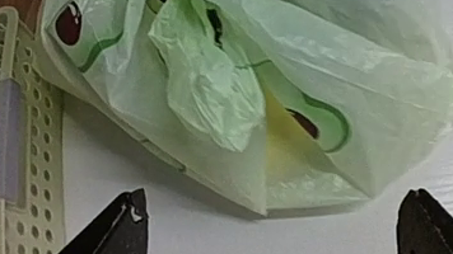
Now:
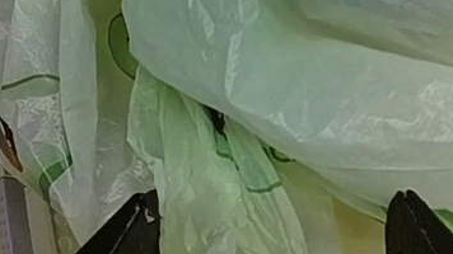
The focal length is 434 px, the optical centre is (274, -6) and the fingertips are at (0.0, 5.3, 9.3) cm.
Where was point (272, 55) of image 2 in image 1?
out of view
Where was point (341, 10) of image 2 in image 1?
out of view
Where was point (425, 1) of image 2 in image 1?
out of view
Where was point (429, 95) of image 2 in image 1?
[339, 39]
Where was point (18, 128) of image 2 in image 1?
[86, 12]
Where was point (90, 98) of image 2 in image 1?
[141, 5]
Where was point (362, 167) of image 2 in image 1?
[299, 61]
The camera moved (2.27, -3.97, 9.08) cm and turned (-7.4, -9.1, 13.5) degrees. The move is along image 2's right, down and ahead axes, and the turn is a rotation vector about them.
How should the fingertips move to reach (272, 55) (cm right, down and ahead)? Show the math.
Same point in image 1: out of view, so can't triangulate
Depth by eye ~ 10.4 cm
Right of the camera = (x - centre x) * depth / focal length = (272 - 274) * 10.4 / 434 = 0.0 cm
Down from the camera = (y - centre y) * depth / focal length = (55 - (-6)) * 10.4 / 434 = 1.5 cm
From the fingertips = (right, down, depth) - fingertips = (0.0, 1.5, 10.4) - (0.0, 5.3, 9.3) = (0.0, -3.8, 1.1) cm
Between the fingers? no
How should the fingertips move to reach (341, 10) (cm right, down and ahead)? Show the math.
Same point in image 1: out of view, so can't triangulate
Depth by eye ~ 10.5 cm
Right of the camera = (x - centre x) * depth / focal length = (341 - 274) * 10.5 / 434 = 1.6 cm
Down from the camera = (y - centre y) * depth / focal length = (10 - (-6)) * 10.5 / 434 = 0.4 cm
From the fingertips = (right, down, depth) - fingertips = (1.6, 0.4, 10.5) - (0.0, 5.3, 9.3) = (1.6, -4.9, 1.2) cm
Between the fingers? no
